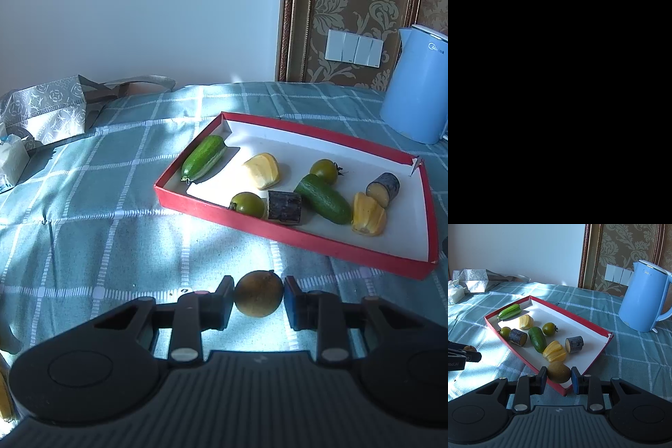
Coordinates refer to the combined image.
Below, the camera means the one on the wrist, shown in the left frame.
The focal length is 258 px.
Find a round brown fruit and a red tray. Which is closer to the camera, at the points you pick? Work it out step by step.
Round brown fruit: pixel (258, 293), depth ≈ 13.6 cm
Red tray: pixel (428, 213), depth ≈ 26.3 cm
Depths: 13.6 < 26.3
Closer to the camera: round brown fruit
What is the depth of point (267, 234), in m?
0.254
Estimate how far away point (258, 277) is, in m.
0.140
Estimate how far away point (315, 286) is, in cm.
23.4
